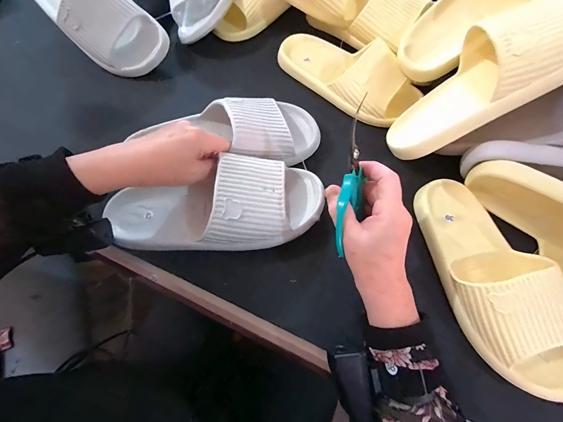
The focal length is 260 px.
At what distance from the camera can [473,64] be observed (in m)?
0.336

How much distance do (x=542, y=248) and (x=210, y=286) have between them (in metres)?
0.418

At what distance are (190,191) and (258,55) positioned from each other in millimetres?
305

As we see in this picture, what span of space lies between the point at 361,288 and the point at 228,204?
0.531ft

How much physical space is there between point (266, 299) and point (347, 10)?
0.466 metres

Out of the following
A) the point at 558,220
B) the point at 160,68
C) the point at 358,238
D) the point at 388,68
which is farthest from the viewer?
the point at 160,68

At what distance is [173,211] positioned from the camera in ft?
1.107

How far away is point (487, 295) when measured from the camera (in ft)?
0.901

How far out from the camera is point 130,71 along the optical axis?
1.472ft

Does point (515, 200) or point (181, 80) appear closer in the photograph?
point (515, 200)

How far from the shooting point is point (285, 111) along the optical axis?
398mm

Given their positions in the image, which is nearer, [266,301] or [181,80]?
[266,301]

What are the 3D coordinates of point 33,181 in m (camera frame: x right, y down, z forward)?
(-0.244, -0.029, 0.261)

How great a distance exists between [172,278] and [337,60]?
0.421 meters

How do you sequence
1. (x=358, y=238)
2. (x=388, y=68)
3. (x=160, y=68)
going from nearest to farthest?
1. (x=358, y=238)
2. (x=388, y=68)
3. (x=160, y=68)

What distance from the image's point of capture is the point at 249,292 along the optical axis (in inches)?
12.91

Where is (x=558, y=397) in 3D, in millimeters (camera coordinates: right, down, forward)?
(274, 185, 263)

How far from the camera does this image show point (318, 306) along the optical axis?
30.9 centimetres

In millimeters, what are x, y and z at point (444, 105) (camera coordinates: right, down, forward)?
(211, -137, 343)

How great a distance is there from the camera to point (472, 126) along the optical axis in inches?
12.30

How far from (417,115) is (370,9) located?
0.183 m

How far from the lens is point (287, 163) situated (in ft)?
1.230

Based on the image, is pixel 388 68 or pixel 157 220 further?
pixel 388 68
